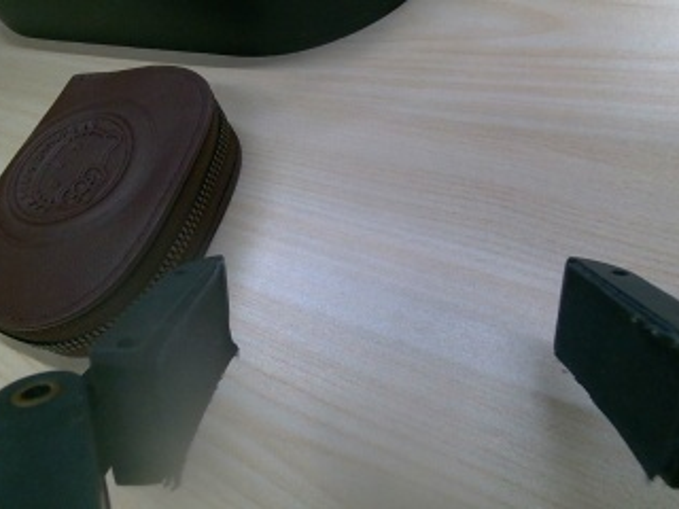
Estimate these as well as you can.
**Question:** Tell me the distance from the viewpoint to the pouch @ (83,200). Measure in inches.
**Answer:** Roughly 6.0 inches.

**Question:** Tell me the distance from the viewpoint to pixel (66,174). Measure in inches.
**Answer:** Roughly 6.3 inches.

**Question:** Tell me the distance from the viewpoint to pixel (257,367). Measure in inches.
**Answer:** Roughly 5.6 inches.

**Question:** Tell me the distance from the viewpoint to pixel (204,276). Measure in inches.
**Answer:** Roughly 3.5 inches.

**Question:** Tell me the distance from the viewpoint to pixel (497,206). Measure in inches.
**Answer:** Roughly 5.6 inches.

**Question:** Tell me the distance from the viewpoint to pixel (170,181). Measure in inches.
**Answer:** Roughly 5.7 inches.

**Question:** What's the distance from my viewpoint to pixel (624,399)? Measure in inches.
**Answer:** 2.9 inches or so.

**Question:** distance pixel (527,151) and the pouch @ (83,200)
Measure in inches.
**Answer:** Close to 5.7 inches.

